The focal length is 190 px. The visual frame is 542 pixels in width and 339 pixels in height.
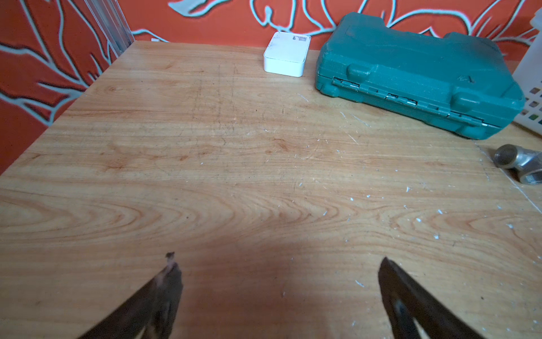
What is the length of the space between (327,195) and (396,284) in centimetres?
11.7

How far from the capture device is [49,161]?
20.8 centimetres

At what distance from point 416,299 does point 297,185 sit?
136 millimetres

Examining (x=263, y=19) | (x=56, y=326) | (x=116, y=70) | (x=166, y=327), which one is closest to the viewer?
(x=166, y=327)

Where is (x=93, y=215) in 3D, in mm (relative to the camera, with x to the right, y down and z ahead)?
(-166, 44, 174)

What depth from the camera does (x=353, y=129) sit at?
24.9cm

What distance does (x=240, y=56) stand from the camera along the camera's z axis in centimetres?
35.6

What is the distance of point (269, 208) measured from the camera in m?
0.183

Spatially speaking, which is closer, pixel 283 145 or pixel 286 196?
pixel 286 196

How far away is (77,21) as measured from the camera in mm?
318

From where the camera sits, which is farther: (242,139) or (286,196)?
(242,139)

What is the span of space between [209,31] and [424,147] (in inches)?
16.37

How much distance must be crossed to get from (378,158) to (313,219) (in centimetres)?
11.1

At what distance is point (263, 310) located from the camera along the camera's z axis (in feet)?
0.452

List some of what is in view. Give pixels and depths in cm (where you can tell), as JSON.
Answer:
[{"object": "green tool case", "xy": [410, 79], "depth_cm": 23.3}, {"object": "white box", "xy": [286, 56], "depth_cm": 31.3}, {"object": "small metal pipe fitting", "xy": [518, 162]}]

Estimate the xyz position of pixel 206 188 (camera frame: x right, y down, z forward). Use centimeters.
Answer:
(-6.8, 2.3, 19.3)

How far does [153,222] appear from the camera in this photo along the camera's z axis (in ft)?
0.563

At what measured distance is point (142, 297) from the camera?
0.072m
